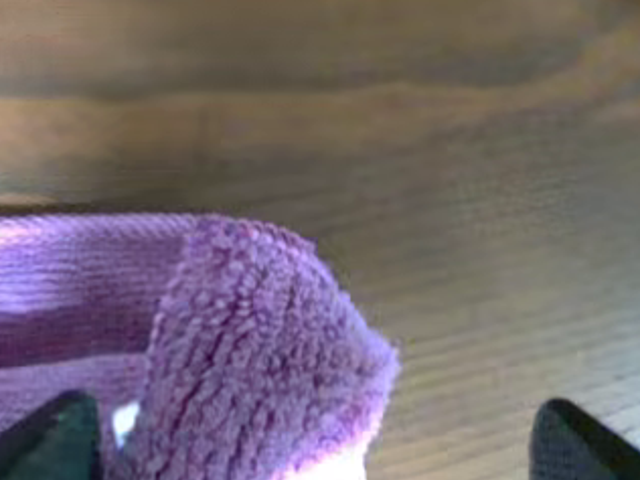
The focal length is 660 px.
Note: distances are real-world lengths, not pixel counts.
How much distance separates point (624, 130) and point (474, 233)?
0.181 ft

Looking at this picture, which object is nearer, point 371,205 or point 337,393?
point 337,393

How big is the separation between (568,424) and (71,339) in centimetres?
9.9

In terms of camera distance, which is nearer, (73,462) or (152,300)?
(73,462)

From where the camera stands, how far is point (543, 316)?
0.17 metres

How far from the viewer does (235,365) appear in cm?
9.9

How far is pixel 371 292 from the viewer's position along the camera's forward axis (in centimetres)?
15.8

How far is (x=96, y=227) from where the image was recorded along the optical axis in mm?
141

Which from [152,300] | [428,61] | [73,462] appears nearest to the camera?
[73,462]

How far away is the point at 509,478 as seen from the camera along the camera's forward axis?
16.6 centimetres

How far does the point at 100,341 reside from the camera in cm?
14.0

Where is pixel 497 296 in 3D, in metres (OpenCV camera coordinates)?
(0.045, 0.014, 0.167)

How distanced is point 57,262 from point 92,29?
0.169 ft

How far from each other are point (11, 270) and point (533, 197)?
0.415ft

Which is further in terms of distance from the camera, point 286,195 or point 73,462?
point 286,195

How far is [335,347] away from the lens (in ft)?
0.34

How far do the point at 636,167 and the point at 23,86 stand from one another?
0.517ft

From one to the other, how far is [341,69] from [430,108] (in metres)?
0.03

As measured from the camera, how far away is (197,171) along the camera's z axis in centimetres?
14.7

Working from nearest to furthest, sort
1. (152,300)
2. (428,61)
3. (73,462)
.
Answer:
(73,462), (152,300), (428,61)

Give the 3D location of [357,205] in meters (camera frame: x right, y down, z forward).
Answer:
(0.009, -0.008, 0.158)

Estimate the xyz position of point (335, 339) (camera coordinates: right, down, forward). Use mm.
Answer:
(2, 16, 105)

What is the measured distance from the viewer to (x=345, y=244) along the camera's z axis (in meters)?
0.16
